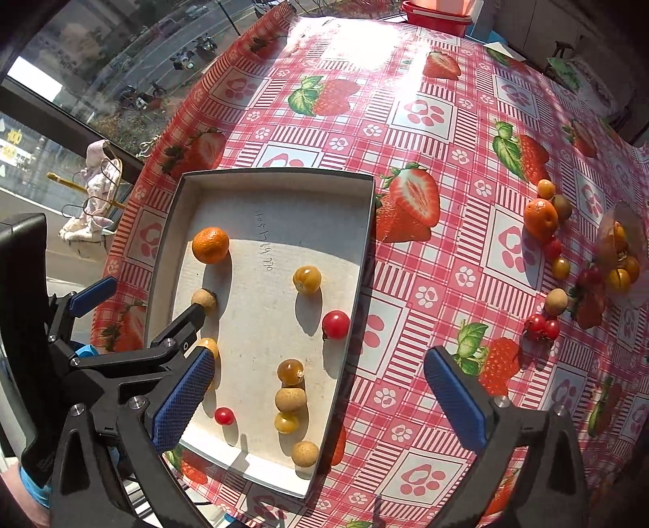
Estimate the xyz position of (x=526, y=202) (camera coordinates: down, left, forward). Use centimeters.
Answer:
(-7.7, -21.4, 18.2)

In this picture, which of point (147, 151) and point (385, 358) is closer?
point (385, 358)

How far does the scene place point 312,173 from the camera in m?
0.202

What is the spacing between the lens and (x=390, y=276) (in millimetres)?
207

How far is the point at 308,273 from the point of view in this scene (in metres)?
0.199

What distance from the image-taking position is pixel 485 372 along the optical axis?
0.572ft

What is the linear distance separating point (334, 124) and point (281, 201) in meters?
0.112

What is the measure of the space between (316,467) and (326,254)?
185 mm

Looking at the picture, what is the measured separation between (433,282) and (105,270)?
1.130 feet

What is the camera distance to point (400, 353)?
0.196m

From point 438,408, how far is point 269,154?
309 mm

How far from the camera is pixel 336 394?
0.171 meters

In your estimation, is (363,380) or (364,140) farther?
(364,140)

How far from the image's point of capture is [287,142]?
0.251 m

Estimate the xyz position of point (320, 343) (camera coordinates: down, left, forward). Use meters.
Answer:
(0.056, -0.002, 0.208)

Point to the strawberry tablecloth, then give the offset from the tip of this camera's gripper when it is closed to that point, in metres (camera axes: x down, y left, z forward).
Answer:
[426, 114], offset (-0.219, -0.120, 0.088)

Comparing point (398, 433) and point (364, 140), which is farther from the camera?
point (364, 140)

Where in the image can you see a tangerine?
(540,217)

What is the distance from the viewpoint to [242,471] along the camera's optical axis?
0.181 meters
